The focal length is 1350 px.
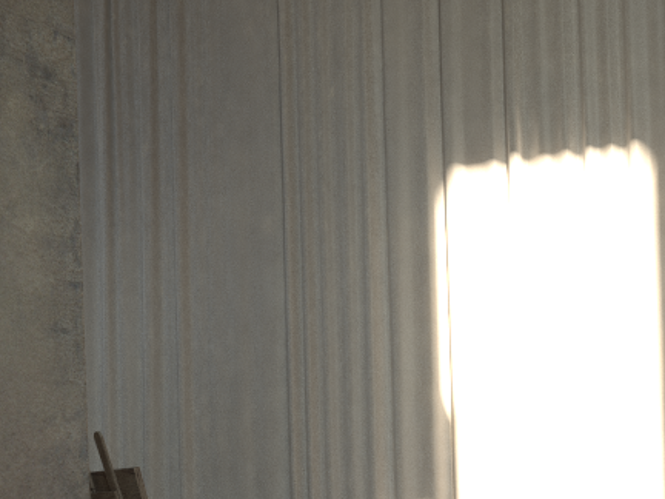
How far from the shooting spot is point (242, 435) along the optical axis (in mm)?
12430

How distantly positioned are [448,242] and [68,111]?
7452 millimetres

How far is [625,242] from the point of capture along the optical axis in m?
11.3

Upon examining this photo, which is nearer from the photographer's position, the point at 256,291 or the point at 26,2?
the point at 26,2

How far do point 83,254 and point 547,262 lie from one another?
15.2ft

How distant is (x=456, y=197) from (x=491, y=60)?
3.86 feet

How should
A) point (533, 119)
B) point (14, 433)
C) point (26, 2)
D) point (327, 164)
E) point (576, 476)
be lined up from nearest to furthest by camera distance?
1. point (14, 433)
2. point (26, 2)
3. point (576, 476)
4. point (533, 119)
5. point (327, 164)

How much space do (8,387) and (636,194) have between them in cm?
791

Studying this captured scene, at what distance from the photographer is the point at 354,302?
1218cm

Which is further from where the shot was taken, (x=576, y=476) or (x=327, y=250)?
(x=327, y=250)

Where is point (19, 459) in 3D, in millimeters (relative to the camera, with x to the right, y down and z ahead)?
(-946, 631, 4136)

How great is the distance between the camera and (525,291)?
11498 mm

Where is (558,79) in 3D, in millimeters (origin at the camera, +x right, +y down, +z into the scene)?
(1886, -1390, 11713)

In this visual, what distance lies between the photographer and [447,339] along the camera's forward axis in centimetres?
1181

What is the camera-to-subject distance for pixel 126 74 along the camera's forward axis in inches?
537

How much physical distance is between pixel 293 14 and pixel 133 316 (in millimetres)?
3118

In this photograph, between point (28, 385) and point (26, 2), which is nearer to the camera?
point (28, 385)

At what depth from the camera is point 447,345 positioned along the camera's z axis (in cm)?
1180

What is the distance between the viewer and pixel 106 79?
13698 millimetres

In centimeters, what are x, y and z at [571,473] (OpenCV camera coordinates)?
(197, 181, 1101)

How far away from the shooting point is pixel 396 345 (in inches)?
468

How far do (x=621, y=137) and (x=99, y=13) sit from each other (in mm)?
5310

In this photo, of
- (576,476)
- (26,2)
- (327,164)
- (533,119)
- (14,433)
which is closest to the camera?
(14,433)
